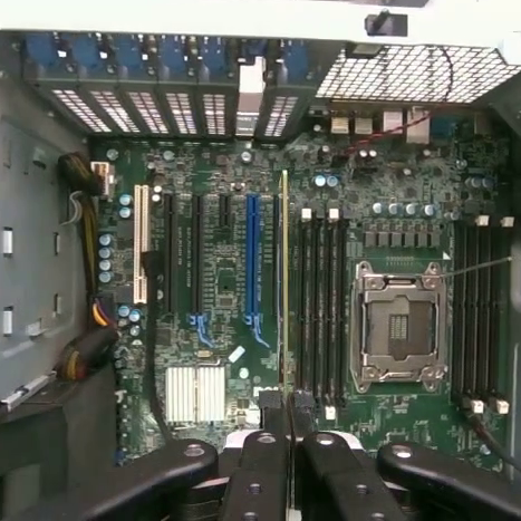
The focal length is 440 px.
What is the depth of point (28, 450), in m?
0.200
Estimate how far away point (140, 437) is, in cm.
33.2
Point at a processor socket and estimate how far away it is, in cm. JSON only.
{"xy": [398, 311], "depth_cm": 34.1}
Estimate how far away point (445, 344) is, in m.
0.347
